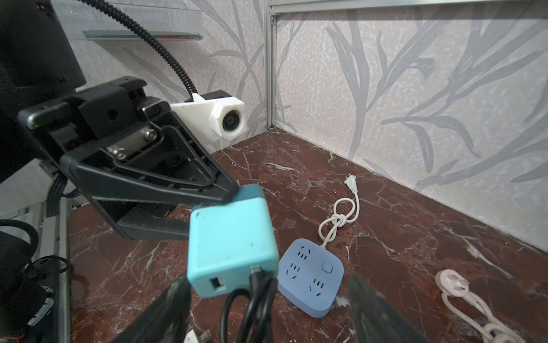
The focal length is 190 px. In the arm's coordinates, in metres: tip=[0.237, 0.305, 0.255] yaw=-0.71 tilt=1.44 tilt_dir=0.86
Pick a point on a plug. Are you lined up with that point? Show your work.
Plug: pixel (230, 237)
Where the gripper would land if it went straight down: (264, 283)
Error right in the picture ≈ -0.015 m
Error up in the picture ≈ 0.008 m
Picture right, in the arm's axes = (cos(yaw), sin(yaw)) = (cos(-0.71), sin(-0.71)) = (0.758, -0.652)
Picture up, in the arm's axes = (-sin(yaw), cos(yaw)) = (0.652, 0.758)
Move = error right · picture right + error up · picture up = -0.015 · (0.758, -0.652) + 0.008 · (0.652, 0.758) = (-0.006, 0.016) m
Target = tip + move = (0.237, 0.305) + (-0.006, 0.016) = (0.231, 0.321) m
Length of the move = √((-0.006)² + 0.016²) = 0.017 m
Lined up (within 0.02 m)? 0.017 < 0.02, so yes
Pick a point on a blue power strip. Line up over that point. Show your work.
Blue power strip: pixel (311, 276)
Where the gripper would land if it went straight down: (264, 283)
Error right in the picture ≈ 0.070 m
Error up in the picture ≈ 0.121 m
Picture right, in the arm's axes = (cos(yaw), sin(yaw)) = (cos(-0.71), sin(-0.71)) = (0.758, -0.652)
Picture up, in the arm's axes = (-sin(yaw), cos(yaw)) = (0.652, 0.758)
Move = error right · picture right + error up · picture up = 0.070 · (0.758, -0.652) + 0.121 · (0.652, 0.758) = (0.132, 0.046) m
Target = tip + move = (0.237, 0.305) + (0.132, 0.046) = (0.369, 0.351) m
Length of the move = √(0.132² + 0.046²) = 0.140 m
Lined up before the move (within 0.02 m)? 0.140 ≥ 0.02, so no
